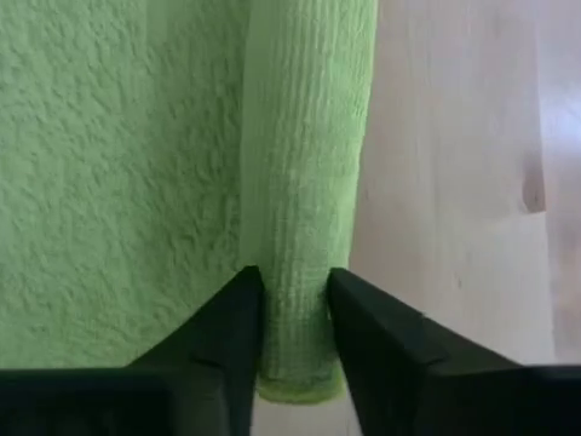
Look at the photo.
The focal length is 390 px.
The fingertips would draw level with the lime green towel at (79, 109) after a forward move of 22 mm.
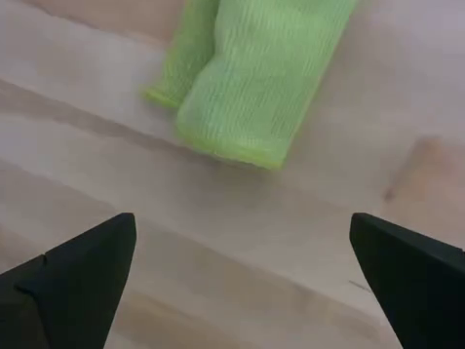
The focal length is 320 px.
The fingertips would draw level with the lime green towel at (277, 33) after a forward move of 54 mm.
